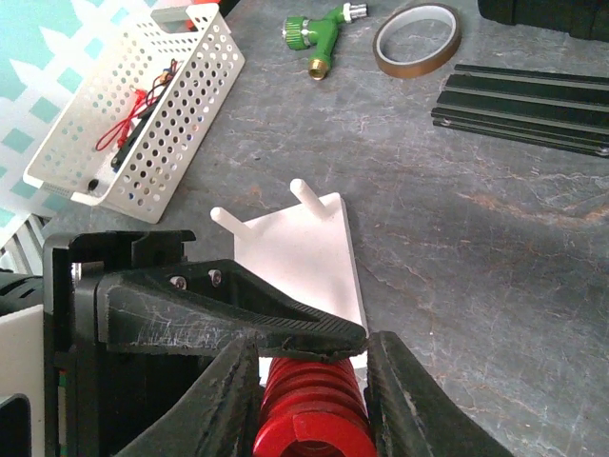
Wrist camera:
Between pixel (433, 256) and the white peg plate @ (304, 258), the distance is 11.3cm.
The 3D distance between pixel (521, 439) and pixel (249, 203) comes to 32.0cm.
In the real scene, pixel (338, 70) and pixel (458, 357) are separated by 34.1cm, point to point.
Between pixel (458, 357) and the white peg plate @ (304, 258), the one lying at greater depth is the white peg plate @ (304, 258).
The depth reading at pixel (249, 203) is 42.9cm.
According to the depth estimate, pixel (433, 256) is 31.8cm from the camera.
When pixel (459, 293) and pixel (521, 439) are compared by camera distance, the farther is pixel (459, 293).
